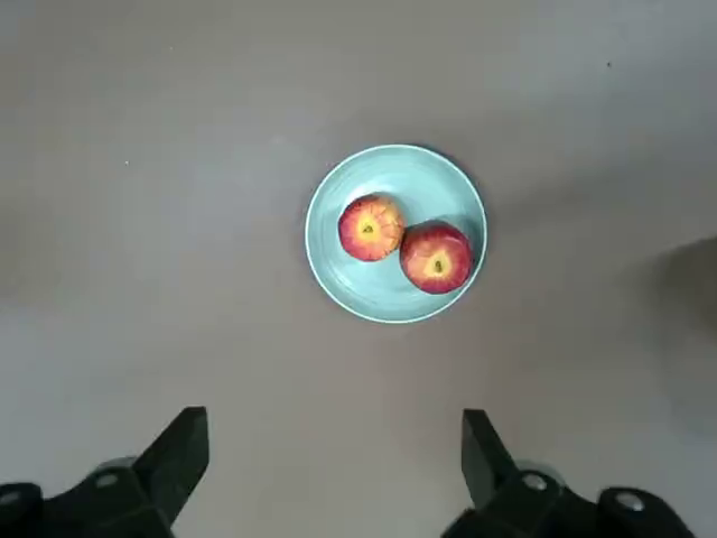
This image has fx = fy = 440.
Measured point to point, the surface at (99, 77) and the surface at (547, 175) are 20.0 in apart.
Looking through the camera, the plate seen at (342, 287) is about 20.1 in away.
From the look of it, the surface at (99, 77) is 19.0 in from the camera.
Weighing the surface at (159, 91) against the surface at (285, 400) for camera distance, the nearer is the surface at (159, 91).
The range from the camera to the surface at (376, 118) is 18.5 in.
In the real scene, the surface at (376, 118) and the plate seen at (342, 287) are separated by 7.6 in, point to point.
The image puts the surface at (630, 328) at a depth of 20.0 in.
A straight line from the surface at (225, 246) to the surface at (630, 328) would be 19.3 in long.
